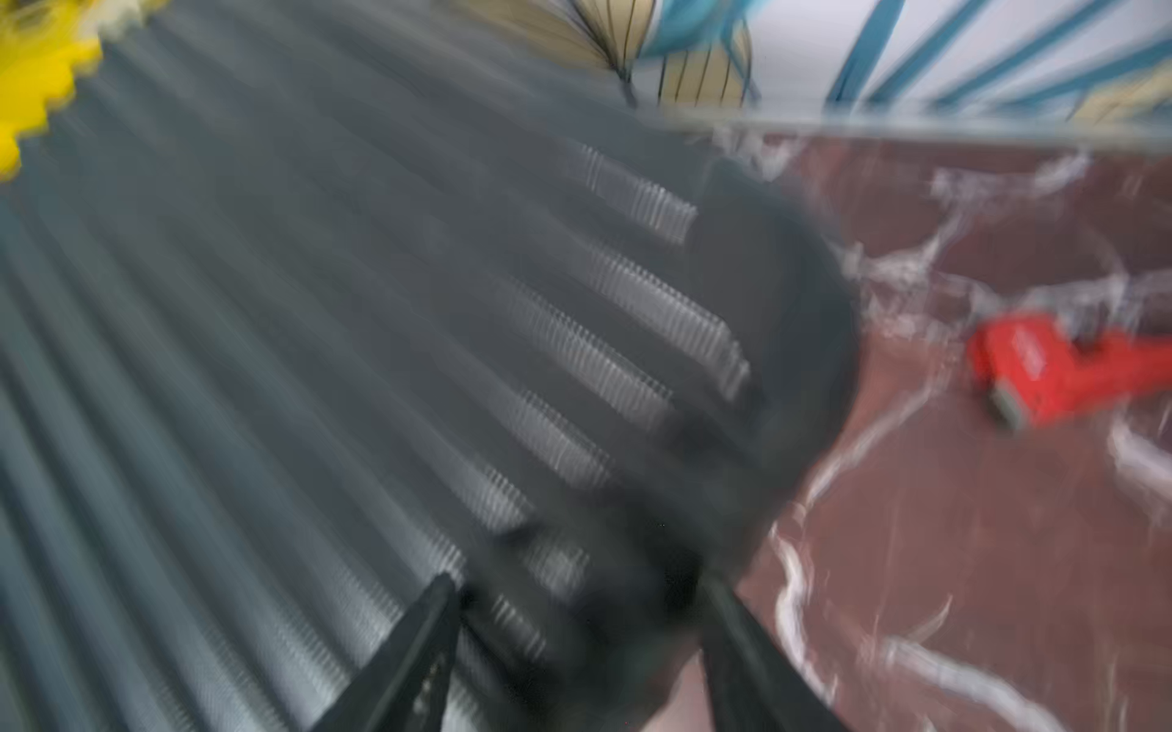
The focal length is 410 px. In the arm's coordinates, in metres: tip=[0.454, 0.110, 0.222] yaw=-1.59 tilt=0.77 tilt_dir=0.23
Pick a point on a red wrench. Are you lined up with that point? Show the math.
Red wrench: at (1054, 373)
Where the gripper would land if lowered straight down: (644, 522)
Error right in the picture: about 0.239 m
Error up in the picture: about 0.085 m
Picture right, in the arm's axes = (cos(yaw), sin(yaw)) = (cos(-1.59), sin(-1.59)) = (-0.019, -1.000)
Picture up, in the arm's axes = (-sin(yaw), cos(yaw)) = (1.000, -0.019)
Move = error right * picture right + error up * picture up = 0.239 * (-0.019, -1.000) + 0.085 * (1.000, -0.019) = (0.080, -0.241) m
New position = tip + move = (0.454, 0.110) + (0.080, -0.241) = (0.534, -0.131) m
Length of the move = sqrt(0.080^2 + (-0.241)^2) = 0.254 m
Lined up (within 0.02 m)? 0.254 >= 0.02, so no
